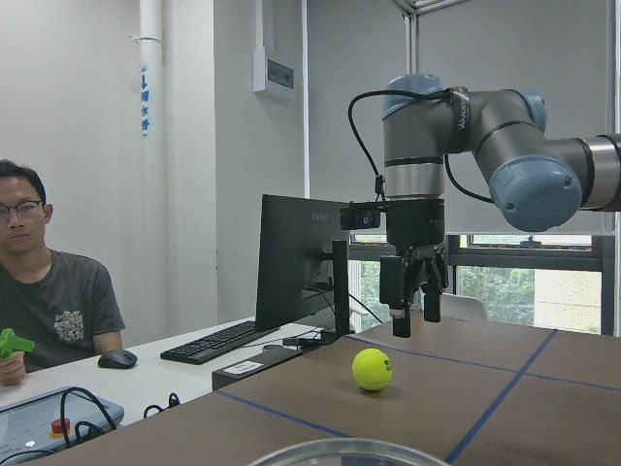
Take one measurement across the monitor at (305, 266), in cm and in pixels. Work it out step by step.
Real size ~ 31.5 cm
Opposite edges: (302, 317), (309, 199)
Size in pixels = sqrt((309 - 302)**2 + (317 - 199)**2) = 118 px
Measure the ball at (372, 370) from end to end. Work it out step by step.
Real size ~ 6.7 cm
Opposite edges: (372, 349), (372, 390)
Size in pixels = 390 - 349 = 41 px
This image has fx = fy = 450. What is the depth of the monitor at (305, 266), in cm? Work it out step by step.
Depth = focal length * real size / size in pixels = 450 * 31.5 / 118 = 120.1 cm
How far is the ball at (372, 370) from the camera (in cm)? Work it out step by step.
Depth = focal length * real size / size in pixels = 450 * 6.7 / 41 = 73.5 cm
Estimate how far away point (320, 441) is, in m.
0.570
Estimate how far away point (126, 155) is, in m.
2.552
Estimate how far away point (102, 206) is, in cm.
246.1
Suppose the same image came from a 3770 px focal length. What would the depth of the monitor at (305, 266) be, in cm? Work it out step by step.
Depth = focal length * real size / size in pixels = 3770 * 31.5 / 118 = 1006.4 cm
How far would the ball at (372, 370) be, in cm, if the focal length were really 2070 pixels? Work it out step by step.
Depth = focal length * real size / size in pixels = 2070 * 6.7 / 41 = 338.3 cm
